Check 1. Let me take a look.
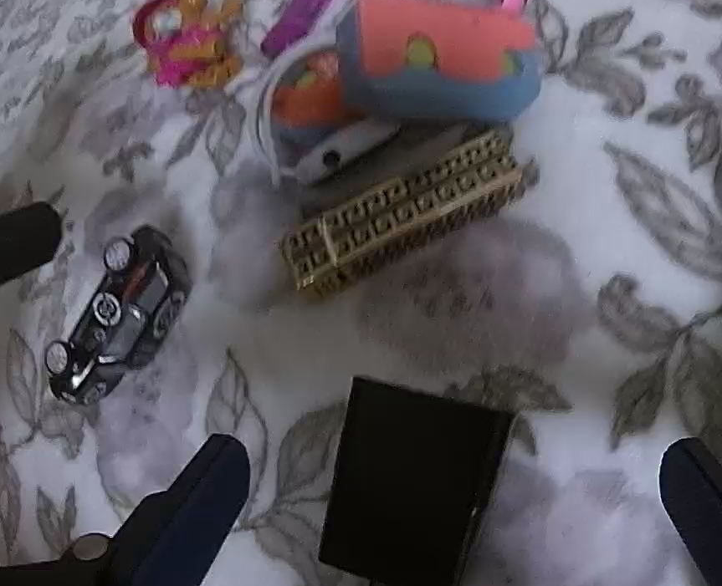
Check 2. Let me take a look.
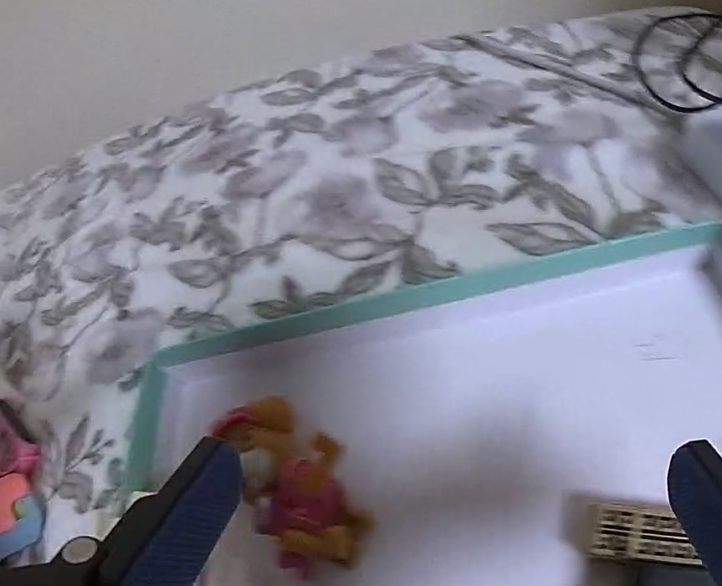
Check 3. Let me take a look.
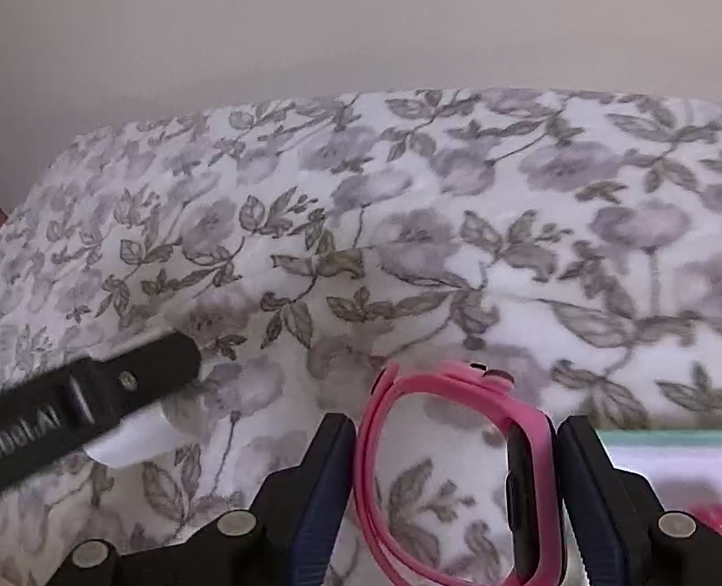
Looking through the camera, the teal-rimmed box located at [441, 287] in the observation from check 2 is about 220 mm away.
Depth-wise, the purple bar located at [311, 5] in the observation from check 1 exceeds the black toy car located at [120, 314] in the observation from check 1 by 56 mm.
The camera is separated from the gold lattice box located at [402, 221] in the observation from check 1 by 156 mm.
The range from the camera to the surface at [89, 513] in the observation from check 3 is 313 mm.
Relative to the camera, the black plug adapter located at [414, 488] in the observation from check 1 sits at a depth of 113 mm.
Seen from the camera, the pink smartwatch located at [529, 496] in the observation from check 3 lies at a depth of 104 mm.
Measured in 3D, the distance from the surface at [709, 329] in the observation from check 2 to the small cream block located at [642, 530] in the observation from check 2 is 101 mm.
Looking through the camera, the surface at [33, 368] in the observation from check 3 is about 433 mm away.
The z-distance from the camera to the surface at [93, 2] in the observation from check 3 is 567 mm.
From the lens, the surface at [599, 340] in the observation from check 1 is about 137 mm away.
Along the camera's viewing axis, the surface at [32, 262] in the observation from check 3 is 565 mm out.
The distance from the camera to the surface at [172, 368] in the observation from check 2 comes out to 255 mm.
